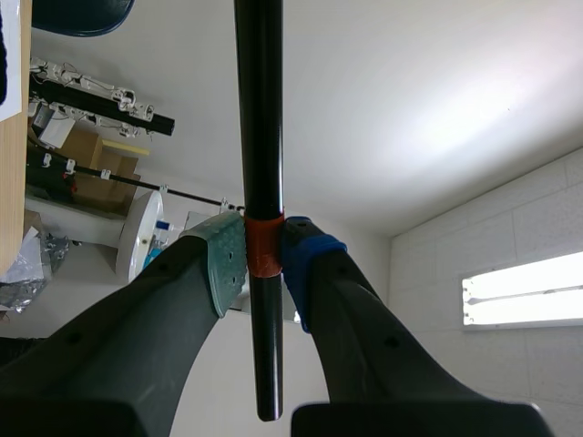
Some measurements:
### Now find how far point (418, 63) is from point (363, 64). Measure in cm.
~21.3 cm

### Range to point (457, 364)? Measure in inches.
~81.7 in

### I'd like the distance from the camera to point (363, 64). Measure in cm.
~141.9 cm

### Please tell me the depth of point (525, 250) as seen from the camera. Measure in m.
~1.818 m

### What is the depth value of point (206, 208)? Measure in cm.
~269.5 cm

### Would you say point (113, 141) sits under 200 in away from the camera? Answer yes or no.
yes

